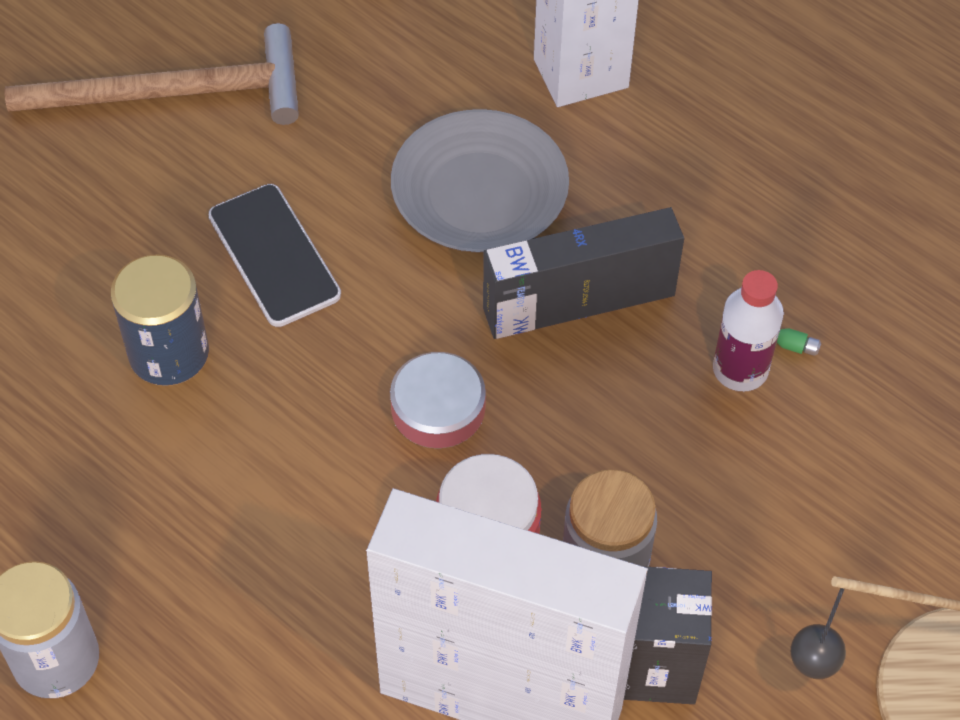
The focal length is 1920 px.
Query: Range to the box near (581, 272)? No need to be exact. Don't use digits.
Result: Six feet
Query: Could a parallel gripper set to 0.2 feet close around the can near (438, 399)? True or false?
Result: False
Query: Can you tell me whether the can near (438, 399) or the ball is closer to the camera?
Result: The ball
